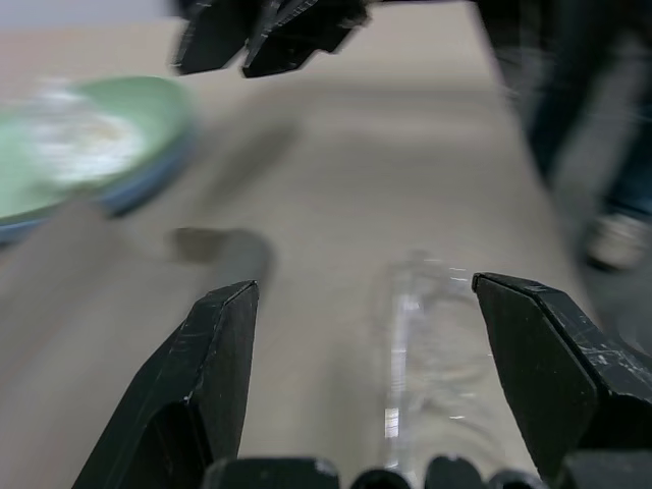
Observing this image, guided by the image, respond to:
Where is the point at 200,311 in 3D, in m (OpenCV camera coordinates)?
(-0.024, 0.013, 0.078)

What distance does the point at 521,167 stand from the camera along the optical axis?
0.849ft

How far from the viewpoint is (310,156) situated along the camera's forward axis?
0.283 metres

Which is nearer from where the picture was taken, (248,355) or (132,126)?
(248,355)

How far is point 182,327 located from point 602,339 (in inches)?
2.87

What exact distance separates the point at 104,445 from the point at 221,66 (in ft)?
0.601

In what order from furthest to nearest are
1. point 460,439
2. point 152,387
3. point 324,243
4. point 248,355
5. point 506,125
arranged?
point 506,125 > point 324,243 > point 460,439 > point 248,355 > point 152,387

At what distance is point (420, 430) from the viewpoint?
0.149 m

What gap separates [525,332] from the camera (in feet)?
0.261

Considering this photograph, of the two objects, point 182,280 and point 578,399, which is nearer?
point 578,399

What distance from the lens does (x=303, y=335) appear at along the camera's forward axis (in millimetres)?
182

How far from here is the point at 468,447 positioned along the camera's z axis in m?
0.144

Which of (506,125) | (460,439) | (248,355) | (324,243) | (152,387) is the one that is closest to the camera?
(152,387)

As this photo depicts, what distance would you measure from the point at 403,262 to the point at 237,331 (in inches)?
5.46

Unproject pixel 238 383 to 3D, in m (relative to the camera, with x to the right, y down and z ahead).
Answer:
(-0.017, 0.027, 0.079)

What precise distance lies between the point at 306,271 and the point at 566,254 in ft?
0.442

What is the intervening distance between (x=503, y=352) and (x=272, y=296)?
5.01 inches

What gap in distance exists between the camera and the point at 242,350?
0.084 meters

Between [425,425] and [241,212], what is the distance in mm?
156

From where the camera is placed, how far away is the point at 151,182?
0.860ft

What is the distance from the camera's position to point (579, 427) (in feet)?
0.206

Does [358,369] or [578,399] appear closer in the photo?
[578,399]

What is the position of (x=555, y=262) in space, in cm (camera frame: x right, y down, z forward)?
(11.6, 0.9, 20.2)
